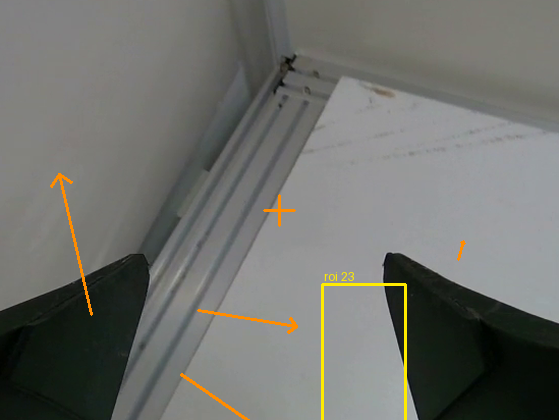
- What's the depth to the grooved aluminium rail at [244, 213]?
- 45.8 centimeters.
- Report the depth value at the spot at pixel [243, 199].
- 46.4 centimeters.
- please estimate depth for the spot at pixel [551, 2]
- 36.3 centimeters.
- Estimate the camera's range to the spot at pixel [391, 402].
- 34.1 centimeters.
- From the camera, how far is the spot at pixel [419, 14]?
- 42.8 centimeters.
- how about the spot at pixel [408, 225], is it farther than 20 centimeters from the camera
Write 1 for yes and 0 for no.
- 1
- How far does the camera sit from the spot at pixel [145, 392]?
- 37.5 centimeters.
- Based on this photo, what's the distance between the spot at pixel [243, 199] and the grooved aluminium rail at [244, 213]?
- 1.8 centimeters.
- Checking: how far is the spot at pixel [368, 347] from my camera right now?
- 36.2 centimeters.
